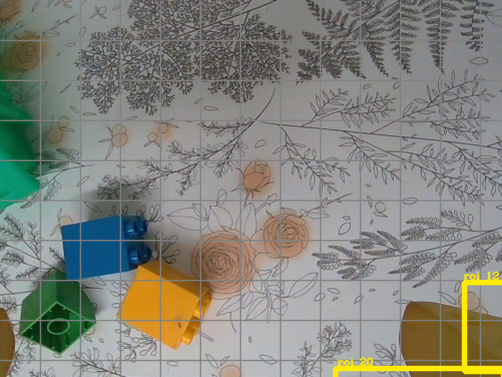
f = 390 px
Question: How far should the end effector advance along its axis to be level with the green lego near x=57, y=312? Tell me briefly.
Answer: 108 millimeters along the approach axis.

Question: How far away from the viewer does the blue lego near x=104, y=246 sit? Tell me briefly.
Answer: Its depth is about 220 millimeters.

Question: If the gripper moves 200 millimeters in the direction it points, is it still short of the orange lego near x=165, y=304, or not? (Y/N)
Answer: N.

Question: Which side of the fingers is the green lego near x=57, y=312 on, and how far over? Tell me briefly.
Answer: My estimate is 87 millimeters to the left.

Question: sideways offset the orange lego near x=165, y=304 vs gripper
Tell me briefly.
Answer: Should be 21 millimeters to the left.

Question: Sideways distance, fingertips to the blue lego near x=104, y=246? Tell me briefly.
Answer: About 55 millimeters to the left, I think.

